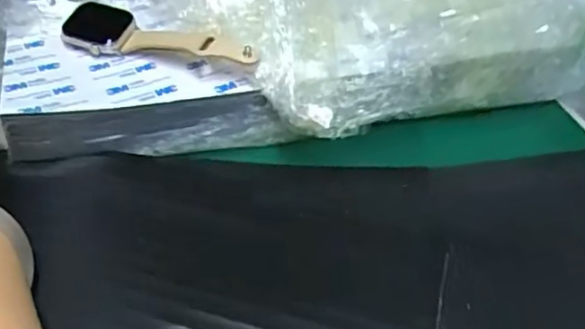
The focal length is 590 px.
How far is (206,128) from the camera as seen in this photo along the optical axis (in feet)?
1.127

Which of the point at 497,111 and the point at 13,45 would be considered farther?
the point at 497,111

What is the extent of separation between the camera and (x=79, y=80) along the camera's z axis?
1.108ft

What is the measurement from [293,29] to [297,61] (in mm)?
20

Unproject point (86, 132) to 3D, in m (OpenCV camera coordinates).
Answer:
(-0.116, -0.019, 0.325)

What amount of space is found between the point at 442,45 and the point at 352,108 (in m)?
0.066

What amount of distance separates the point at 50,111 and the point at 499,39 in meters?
0.256

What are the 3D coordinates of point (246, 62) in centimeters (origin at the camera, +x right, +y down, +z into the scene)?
(-2.6, -5.7, 33.6)

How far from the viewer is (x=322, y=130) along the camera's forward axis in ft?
1.072

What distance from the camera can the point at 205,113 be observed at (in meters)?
0.338

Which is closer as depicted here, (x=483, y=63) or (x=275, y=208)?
(x=275, y=208)

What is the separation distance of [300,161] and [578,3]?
174 mm

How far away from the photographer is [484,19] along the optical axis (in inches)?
13.97

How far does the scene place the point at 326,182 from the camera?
1.114 feet

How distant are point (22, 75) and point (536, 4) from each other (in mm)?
295

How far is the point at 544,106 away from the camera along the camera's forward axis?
0.400 meters

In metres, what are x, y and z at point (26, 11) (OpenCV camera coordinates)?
(-0.172, -0.100, 0.372)

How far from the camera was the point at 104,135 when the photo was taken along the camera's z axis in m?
0.329

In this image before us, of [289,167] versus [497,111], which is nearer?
[289,167]

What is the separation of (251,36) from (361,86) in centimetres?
7.1

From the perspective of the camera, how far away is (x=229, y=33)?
0.357 m
